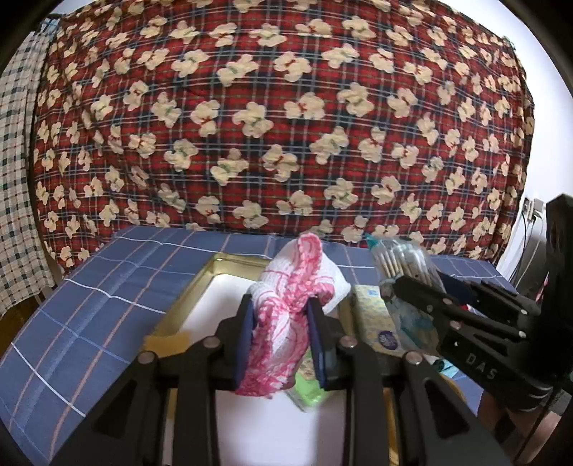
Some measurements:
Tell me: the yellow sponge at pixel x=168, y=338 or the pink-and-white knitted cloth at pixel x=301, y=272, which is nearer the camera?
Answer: pink-and-white knitted cloth
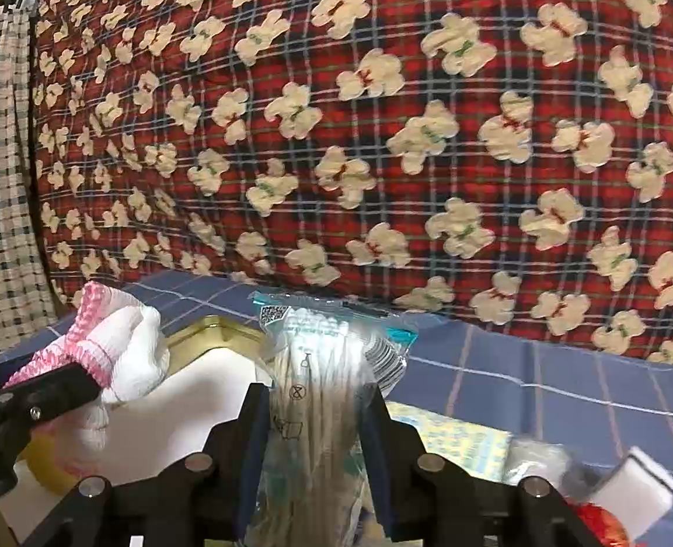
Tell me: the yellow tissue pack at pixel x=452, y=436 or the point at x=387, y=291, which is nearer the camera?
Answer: yellow tissue pack at pixel x=452, y=436
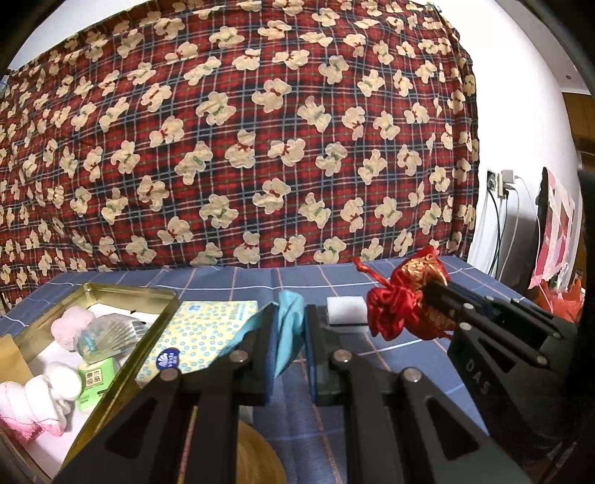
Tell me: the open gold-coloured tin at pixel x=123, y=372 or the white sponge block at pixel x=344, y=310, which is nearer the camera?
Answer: open gold-coloured tin
